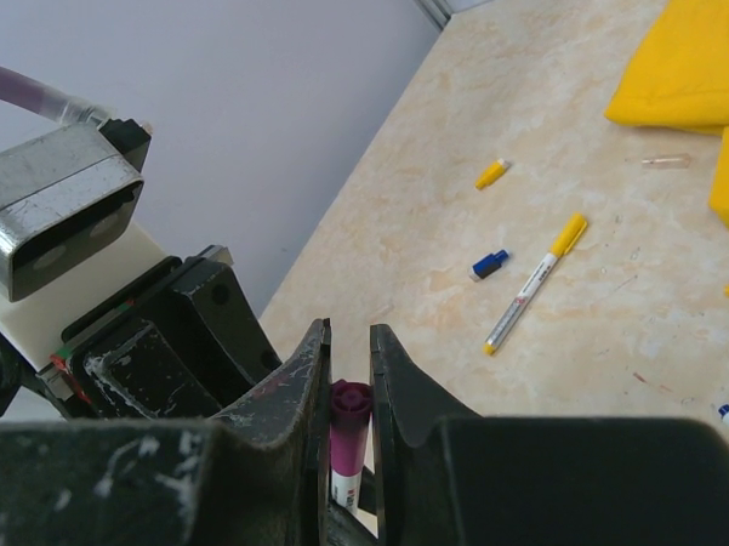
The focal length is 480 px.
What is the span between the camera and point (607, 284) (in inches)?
13.99

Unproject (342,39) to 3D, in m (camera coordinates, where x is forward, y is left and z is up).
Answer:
(0.790, 0.036, 0.389)

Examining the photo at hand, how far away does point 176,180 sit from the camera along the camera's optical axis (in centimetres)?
70.2

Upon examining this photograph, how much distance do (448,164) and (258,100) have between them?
0.334 m

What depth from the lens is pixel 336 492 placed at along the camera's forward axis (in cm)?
16.2

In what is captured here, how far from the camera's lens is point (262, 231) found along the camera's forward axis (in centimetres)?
78.2

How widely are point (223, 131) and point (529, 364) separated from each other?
0.569 meters

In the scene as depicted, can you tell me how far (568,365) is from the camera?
13.58 inches

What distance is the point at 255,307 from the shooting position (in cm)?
79.8

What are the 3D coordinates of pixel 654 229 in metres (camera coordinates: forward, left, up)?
(0.351, -0.217, 0.032)

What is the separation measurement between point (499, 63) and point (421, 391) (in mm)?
636

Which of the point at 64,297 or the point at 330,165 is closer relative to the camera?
the point at 64,297

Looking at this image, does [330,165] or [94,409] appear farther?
[330,165]

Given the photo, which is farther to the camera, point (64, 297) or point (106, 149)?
point (64, 297)

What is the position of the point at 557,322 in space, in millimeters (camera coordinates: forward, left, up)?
(370, -151, -38)

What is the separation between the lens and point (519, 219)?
45.7 cm

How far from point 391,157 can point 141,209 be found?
1.215 feet

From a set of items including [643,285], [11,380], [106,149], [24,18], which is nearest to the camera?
[106,149]

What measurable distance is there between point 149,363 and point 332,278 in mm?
499

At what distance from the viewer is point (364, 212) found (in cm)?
67.7

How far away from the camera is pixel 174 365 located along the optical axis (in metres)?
0.157

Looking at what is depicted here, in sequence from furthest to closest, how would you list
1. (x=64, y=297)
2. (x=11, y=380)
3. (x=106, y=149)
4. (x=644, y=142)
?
(x=644, y=142) → (x=11, y=380) → (x=64, y=297) → (x=106, y=149)

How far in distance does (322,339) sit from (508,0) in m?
0.740
